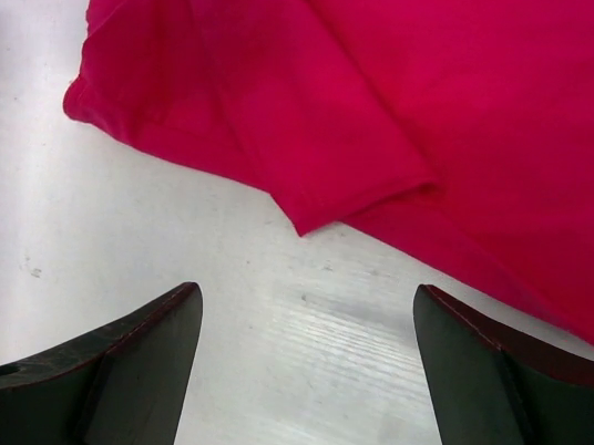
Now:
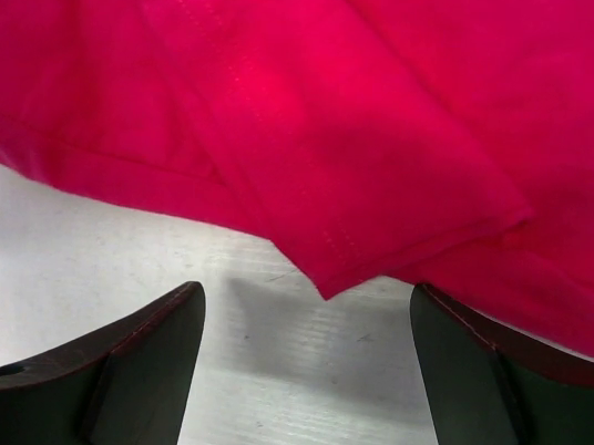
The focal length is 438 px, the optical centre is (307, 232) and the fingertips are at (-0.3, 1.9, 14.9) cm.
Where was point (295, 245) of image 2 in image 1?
[281, 195]
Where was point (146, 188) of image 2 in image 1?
[192, 153]
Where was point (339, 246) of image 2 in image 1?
[308, 197]
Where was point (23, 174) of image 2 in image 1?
[115, 137]
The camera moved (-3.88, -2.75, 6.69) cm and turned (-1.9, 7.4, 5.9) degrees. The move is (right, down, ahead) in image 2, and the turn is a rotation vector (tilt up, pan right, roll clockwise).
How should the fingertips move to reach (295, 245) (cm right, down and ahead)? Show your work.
In image 1: (281, 195)
Lens distortion: small
With the camera's turn undone = (281, 195) rotated by (1.9, -7.4, -5.9) degrees = (219, 185)
Disparity in x = 219 − 295 = -76 px
Pixels from centre = 219 − 307 = -88 px
Depth = (focal length × move right − pixels from centre × move ahead) / disparity = (438 × (-3.88) − (-88) × 6.69) / (-76) = (-1699.44 − (-588.72)) / (-76) = -1110.72 / (-76) = 14.6 cm
Right of the camera = (x − centre x) × depth / focal length = (295 − 307) × 14.6 / 438 = -0.4 cm
Down from the camera = (y − centre y) × depth / focal length = (245 − 232) × 14.6 / 438 = 0.4 cm
From the fingertips = (right, down, depth) − fingertips = (-0.4, 0.4, 14.6) − (-0.3, 1.9, 14.9) = (-0.1, -1.5, -0.3) cm
Would closing now pinch that exact spot? maybe
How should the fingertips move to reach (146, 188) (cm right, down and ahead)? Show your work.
In image 1: (192, 153)
Lens distortion: small
With the camera's turn undone = (192, 153) rotated by (1.9, -7.4, -5.9) degrees = (119, 150)
Disparity in y = 150 − 188 = -38 px
Pixels from centre = 150 − 232 = -82 px
Depth = (focal length × move down − pixels from centre × move ahead) / disparity = (438 × (-2.75) − (-82) × 6.69) / (-38) = (-1204.5 − (-548.58)) / (-38) = -655.92 / (-38) = 17.3 cm
Right of the camera = (x − centre x) × depth / focal length = (146 − 307) × 17.3 / 438 = -6.4 cm
Down from the camera = (y − centre y) × depth / focal length = (188 − 232) × 17.3 / 438 = -1.7 cm
From the fingertips = (right, down, depth) − fingertips = (-6.4, -1.7, 17.3) − (-0.3, 1.9, 14.9) = (-6.1, -3.6, 2.4) cm
Would closing now pinch that exact spot? no
